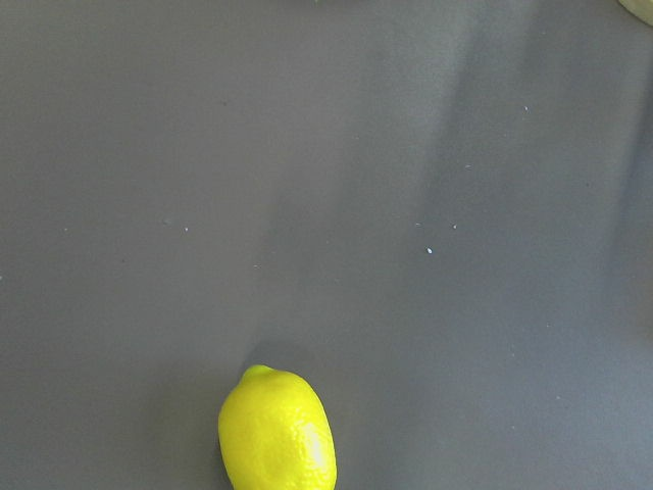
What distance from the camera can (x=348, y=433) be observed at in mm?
301

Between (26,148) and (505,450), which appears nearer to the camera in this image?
(505,450)

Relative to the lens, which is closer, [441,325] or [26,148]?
[441,325]

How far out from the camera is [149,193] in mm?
334

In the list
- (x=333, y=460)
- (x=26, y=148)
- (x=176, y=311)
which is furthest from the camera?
(x=26, y=148)

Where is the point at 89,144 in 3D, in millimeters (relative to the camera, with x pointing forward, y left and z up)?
(343, 173, 72)

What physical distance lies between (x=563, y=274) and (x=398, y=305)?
0.11 meters

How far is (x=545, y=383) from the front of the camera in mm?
296

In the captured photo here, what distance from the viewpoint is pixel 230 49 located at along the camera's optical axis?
1.131 ft

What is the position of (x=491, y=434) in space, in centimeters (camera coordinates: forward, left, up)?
(29.4, -10.2, -11.9)

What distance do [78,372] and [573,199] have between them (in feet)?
1.15

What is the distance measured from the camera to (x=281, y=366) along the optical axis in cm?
31.0

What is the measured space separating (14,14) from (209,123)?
0.18 meters

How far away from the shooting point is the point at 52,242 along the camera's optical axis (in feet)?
1.10

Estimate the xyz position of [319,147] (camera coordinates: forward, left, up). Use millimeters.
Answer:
(329, 6, 67)

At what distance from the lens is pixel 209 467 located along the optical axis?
30.5 cm

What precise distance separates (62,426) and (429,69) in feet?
1.15

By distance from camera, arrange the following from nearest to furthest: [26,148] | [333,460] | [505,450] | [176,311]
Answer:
[333,460] → [505,450] → [176,311] → [26,148]

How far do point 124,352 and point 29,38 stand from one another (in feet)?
0.82

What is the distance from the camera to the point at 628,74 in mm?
320

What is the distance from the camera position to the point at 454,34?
1.093 feet

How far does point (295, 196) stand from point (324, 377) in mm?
123

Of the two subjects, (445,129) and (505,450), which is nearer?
(505,450)
